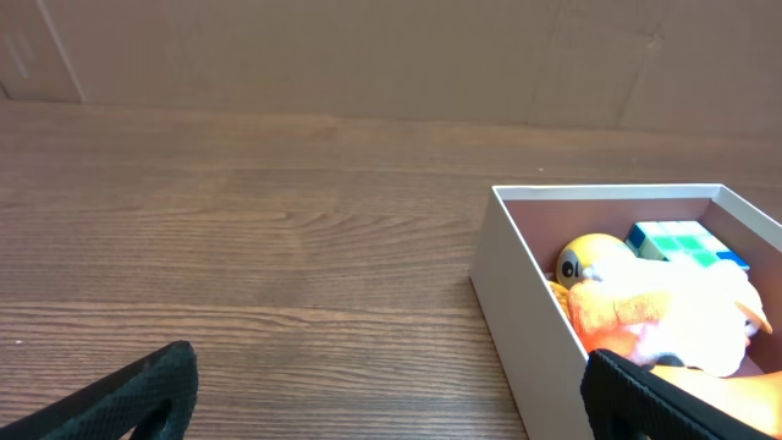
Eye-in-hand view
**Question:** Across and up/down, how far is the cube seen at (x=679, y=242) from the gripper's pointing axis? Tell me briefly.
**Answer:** You'd move 223 mm to the right and 76 mm down.

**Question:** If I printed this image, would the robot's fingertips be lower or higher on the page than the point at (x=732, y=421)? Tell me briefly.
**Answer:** In the image, the robot's fingertips appear higher than the point at (x=732, y=421).

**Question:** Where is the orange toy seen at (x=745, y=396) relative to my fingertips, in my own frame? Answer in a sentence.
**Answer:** Move the gripper 185 mm to the right, 100 mm down and 74 mm forward.

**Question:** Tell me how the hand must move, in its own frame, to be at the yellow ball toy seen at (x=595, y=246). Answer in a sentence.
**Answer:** Move the gripper 153 mm to the right, 75 mm down and 188 mm forward.

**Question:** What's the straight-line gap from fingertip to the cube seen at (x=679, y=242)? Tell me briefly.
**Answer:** That's about 306 mm.

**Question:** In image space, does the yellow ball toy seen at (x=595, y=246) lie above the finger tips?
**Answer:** Yes.

